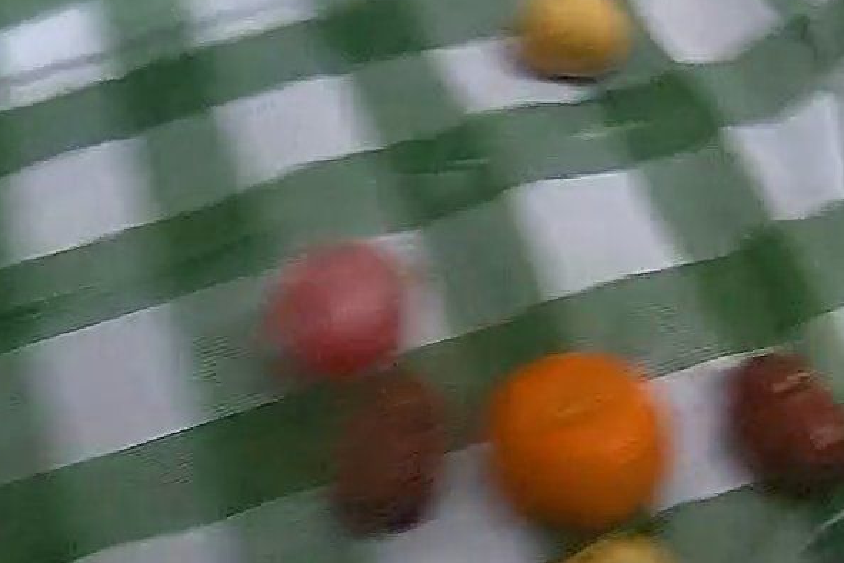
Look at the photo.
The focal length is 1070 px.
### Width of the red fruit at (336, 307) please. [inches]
Roughly 1.2 inches.

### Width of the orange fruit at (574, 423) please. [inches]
Roughly 1.4 inches.

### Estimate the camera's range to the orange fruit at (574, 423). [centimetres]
About 21.0 centimetres from the camera.

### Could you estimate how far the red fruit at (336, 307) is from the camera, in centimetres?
About 22.9 centimetres from the camera.

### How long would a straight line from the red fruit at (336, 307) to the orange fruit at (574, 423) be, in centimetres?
Best guess: 5.8 centimetres.

